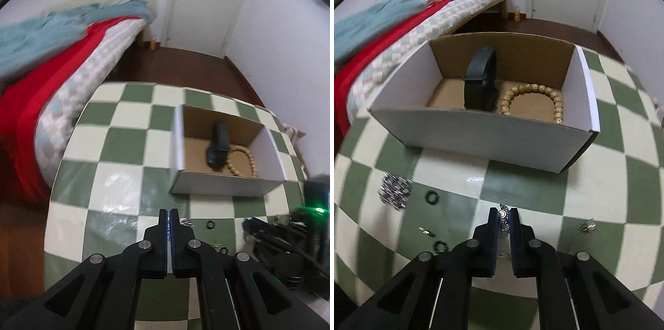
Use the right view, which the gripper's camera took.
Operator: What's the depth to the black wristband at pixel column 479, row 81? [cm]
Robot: ~12.8 centimeters.
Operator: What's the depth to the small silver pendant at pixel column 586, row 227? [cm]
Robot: ~11.7 centimeters.
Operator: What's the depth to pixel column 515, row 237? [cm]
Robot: ~8.3 centimeters.
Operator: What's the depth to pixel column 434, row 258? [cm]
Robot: ~6.5 centimeters.
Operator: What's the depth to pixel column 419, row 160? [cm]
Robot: ~15.2 centimeters.
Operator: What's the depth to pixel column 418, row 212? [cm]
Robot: ~13.2 centimeters.
